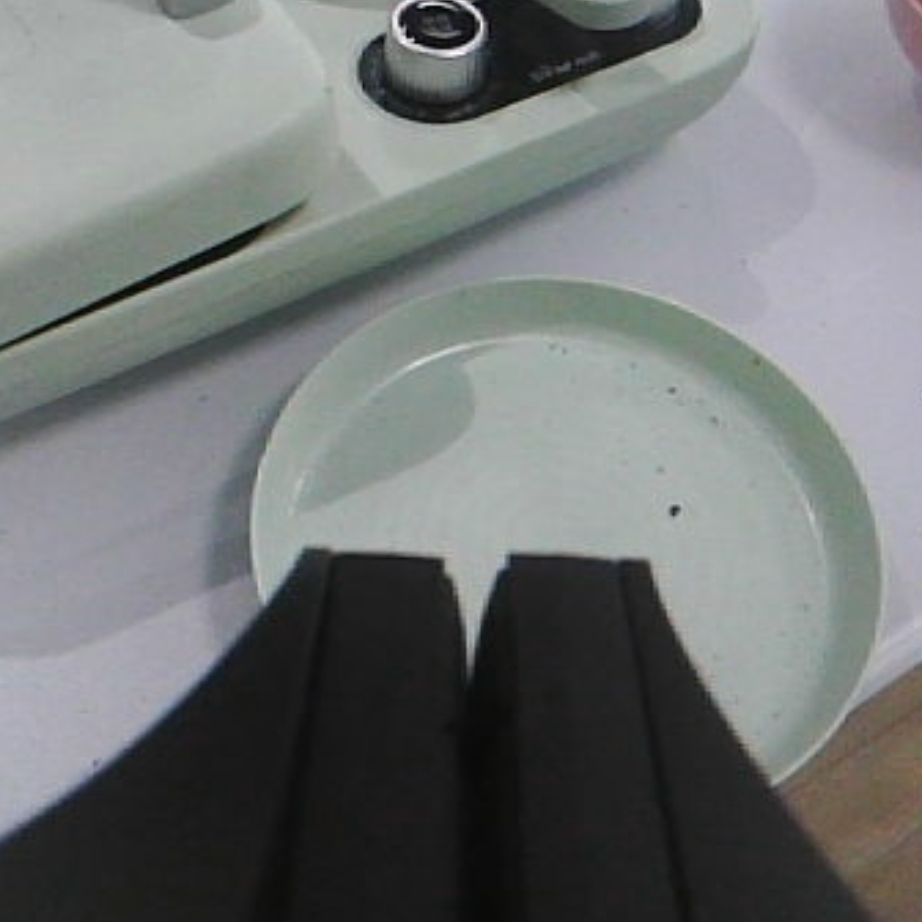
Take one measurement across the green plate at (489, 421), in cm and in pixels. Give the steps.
True span ≈ 18.3 cm
Opposite edges: (298, 390), (880, 596)
Span in the image = √((880 - 298)² + (596 - 390)²) = 617 px
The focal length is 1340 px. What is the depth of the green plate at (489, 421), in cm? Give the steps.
Depth = focal length · true span / span in the image = 1340 · 18.3 / 617 = 39.7 cm
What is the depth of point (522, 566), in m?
0.110
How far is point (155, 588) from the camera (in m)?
0.392
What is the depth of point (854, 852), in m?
1.176
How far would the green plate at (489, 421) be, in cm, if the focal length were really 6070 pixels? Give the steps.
Depth = focal length · true span / span in the image = 6070 · 18.3 / 617 = 180.0 cm
